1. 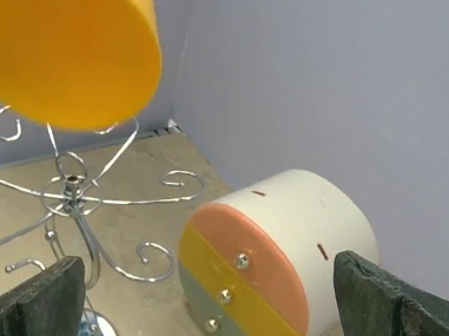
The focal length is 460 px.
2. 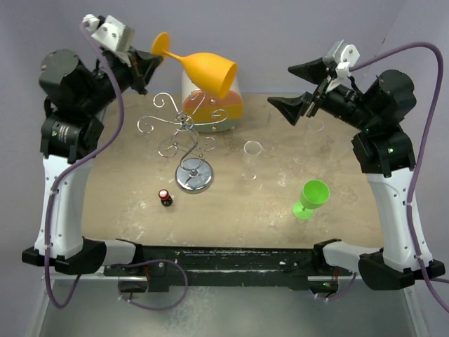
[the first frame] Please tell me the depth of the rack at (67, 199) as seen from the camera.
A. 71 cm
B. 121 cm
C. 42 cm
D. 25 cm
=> C
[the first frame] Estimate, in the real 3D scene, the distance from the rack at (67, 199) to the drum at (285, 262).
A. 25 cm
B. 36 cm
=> A
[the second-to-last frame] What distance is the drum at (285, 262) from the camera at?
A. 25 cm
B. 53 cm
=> B
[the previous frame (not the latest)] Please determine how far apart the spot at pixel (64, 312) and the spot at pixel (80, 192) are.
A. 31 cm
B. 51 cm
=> A
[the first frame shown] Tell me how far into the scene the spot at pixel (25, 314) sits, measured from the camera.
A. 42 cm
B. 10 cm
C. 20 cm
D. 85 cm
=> B
